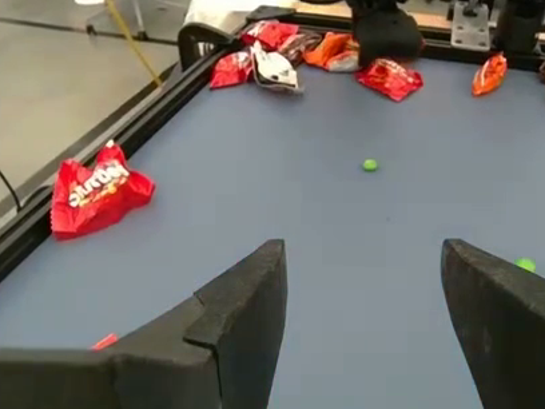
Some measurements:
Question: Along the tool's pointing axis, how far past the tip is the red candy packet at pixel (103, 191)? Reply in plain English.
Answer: 8.4 inches more.

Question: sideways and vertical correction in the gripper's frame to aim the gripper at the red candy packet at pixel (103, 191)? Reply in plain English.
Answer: Move the gripper 7.1 inches to the left and 2.3 inches down.

